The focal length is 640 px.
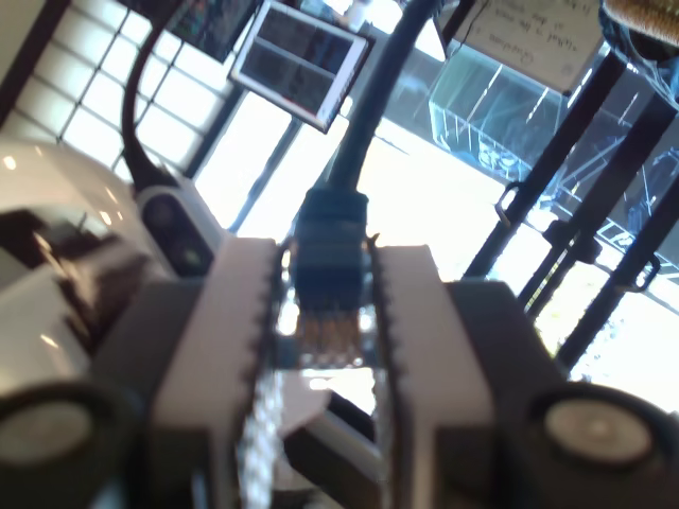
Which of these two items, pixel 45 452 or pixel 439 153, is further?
pixel 439 153

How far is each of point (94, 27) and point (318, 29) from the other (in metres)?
1.580

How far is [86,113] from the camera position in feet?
11.031

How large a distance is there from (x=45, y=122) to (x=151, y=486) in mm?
3758

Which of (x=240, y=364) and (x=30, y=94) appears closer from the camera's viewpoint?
(x=240, y=364)

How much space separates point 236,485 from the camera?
0.227 feet

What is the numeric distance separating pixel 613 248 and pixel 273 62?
158.3 cm

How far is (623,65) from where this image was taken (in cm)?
254.2

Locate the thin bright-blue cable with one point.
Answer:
[370,111]

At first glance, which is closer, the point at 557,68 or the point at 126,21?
the point at 557,68

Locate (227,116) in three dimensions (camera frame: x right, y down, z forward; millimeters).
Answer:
(-476, -621, 2819)

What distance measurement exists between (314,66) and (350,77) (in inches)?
6.02

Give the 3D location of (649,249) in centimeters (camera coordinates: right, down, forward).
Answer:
(106.8, -3.1, 222.3)

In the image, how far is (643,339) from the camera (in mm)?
3072

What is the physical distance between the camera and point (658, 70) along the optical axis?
178.1 centimetres

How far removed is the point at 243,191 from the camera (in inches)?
117.15

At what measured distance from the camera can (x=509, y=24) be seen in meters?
2.455

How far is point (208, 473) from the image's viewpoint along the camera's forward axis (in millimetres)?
70
